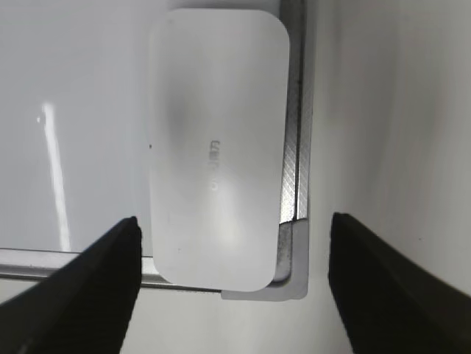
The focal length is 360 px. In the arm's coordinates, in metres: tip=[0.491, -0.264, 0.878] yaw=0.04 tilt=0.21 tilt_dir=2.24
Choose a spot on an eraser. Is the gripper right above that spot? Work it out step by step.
Eraser: at (217, 144)
Where the gripper would land: (244, 191)
Error right in the picture ≈ -0.013 m
Error up in the picture ≈ 0.023 m
Picture right, in the arm's axes = (cos(yaw), sin(yaw)) = (cos(0.04), sin(0.04)) = (0.999, 0.040)
Picture up, in the arm's axes = (-sin(yaw), cos(yaw)) = (-0.040, 0.999)
Move = error right · picture right + error up · picture up = -0.013 · (0.999, 0.040) + 0.023 · (-0.040, 0.999) = (-0.014, 0.022) m
Goal = tip + move = (0.491, -0.264) + (-0.014, 0.022) = (0.477, -0.242) m
Distance to move = √((-0.014)² + 0.022²) = 0.026 m
Lined up (within 0.02 m)? 0.026 ≥ 0.02, so no
